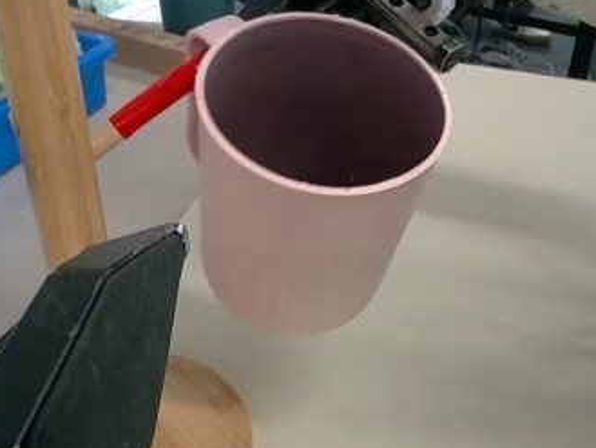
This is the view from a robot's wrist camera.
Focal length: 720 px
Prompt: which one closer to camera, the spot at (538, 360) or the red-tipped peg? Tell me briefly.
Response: Looks like the red-tipped peg.

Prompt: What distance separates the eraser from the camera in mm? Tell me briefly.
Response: No eraser in view, so I can't say.

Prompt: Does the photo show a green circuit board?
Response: no

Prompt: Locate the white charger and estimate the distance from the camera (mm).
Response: There isn't a white charger in this view.

